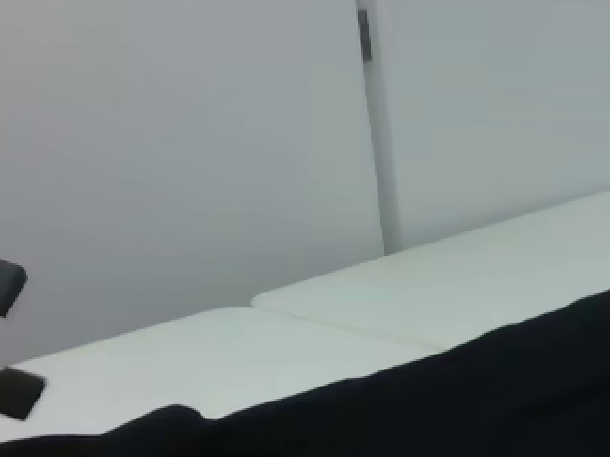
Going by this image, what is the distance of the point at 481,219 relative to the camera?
43.39 inches

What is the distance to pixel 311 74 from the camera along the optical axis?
98.2 cm

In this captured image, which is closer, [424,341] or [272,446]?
[272,446]

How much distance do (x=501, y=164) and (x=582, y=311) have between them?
0.378m

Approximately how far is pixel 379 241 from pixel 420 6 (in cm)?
21.4

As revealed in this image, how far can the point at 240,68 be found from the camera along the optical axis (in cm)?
94.6

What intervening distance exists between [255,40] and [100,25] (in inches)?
5.16

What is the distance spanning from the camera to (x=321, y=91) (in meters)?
0.989

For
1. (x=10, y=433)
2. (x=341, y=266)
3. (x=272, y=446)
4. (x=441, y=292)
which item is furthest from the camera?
(x=341, y=266)

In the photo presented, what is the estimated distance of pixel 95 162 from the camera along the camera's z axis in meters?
0.894

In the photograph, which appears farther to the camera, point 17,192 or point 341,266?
point 341,266

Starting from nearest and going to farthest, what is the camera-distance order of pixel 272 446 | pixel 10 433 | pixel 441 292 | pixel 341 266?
pixel 272 446, pixel 10 433, pixel 441 292, pixel 341 266

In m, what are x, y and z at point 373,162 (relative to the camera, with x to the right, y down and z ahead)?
(0.062, -0.059, 1.026)

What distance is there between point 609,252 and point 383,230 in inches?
8.63

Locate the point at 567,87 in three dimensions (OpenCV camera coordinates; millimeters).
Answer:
(262, -141, 1135)

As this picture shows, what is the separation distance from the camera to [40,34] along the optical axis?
86.1 cm

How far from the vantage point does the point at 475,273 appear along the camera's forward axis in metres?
0.903

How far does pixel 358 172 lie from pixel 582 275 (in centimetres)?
25.3

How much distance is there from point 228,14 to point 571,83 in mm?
385

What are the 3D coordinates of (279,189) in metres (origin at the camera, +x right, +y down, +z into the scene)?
(-0.022, -0.034, 0.980)

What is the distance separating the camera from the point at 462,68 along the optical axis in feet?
3.490

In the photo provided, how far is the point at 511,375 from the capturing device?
25.02 inches

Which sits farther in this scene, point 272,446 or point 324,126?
point 324,126
